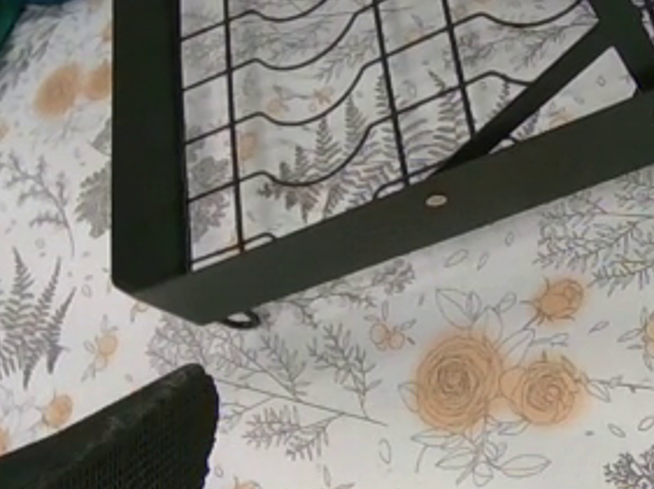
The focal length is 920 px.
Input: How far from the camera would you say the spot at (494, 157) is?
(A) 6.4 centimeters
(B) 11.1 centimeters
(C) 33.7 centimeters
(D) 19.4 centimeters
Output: C
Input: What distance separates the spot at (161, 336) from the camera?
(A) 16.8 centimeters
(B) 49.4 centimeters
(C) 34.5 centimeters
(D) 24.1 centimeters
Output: B
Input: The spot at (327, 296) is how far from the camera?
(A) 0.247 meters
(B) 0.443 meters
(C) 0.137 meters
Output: B
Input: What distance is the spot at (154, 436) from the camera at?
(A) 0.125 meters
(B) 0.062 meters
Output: A
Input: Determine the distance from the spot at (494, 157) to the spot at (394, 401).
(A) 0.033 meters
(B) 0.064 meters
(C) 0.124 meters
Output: C
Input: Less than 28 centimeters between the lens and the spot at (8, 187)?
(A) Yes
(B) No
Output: B
